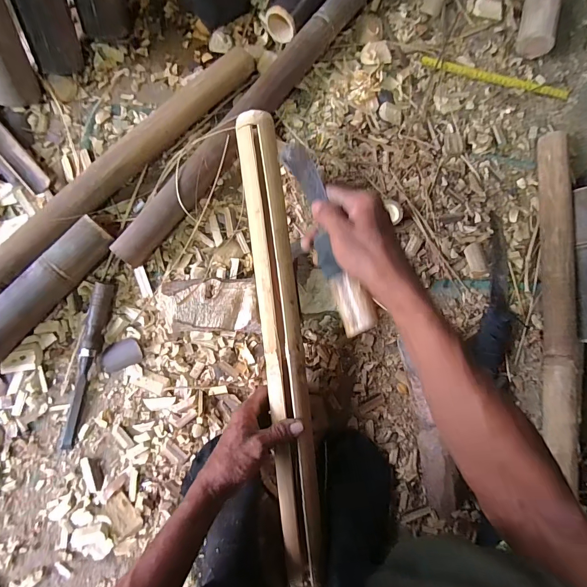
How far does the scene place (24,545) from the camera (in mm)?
468

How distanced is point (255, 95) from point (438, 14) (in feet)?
1.364

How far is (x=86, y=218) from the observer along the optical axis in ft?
1.615

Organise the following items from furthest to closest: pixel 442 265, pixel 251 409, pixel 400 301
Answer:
pixel 442 265
pixel 251 409
pixel 400 301

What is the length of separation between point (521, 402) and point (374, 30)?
0.695 meters

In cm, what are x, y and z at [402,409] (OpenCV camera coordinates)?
(17.5, 18.6, 55.2)

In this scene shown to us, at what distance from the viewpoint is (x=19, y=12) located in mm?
482

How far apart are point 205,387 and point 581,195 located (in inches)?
27.05

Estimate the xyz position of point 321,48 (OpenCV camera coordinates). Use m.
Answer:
(0.048, -0.416, 0.582)

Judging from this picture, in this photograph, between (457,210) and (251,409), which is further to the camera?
(457,210)

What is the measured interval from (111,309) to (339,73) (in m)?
0.554

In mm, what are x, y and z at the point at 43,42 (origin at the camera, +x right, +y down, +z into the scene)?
(-370, -372, 509)

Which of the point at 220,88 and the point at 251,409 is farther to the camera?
the point at 220,88

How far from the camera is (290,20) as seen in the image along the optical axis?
554 millimetres

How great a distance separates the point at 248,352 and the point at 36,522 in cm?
36.7

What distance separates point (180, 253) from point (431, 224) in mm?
426

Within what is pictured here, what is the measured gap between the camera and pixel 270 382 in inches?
18.63

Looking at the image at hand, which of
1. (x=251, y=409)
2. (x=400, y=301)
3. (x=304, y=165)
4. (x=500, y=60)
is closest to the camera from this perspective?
(x=400, y=301)

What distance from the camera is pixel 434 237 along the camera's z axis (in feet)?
1.961

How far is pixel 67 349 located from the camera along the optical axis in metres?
0.510

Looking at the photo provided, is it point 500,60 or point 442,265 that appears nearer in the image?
point 442,265

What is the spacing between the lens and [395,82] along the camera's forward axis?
0.617 meters

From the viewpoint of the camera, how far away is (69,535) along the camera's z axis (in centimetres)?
47.5
